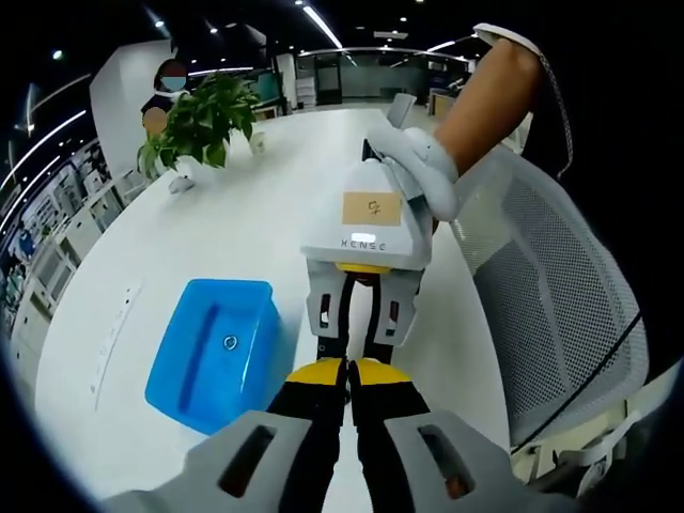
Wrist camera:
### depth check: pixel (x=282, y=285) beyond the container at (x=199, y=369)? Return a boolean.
True

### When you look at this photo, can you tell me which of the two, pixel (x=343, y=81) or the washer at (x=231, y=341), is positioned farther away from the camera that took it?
Pixel (x=343, y=81) sits farther back.

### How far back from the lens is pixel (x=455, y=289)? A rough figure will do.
About 27cm from the camera.

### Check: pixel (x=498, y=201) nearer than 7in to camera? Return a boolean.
False

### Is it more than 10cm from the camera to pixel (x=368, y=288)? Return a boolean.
True

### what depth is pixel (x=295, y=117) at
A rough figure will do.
I'd say 134cm.

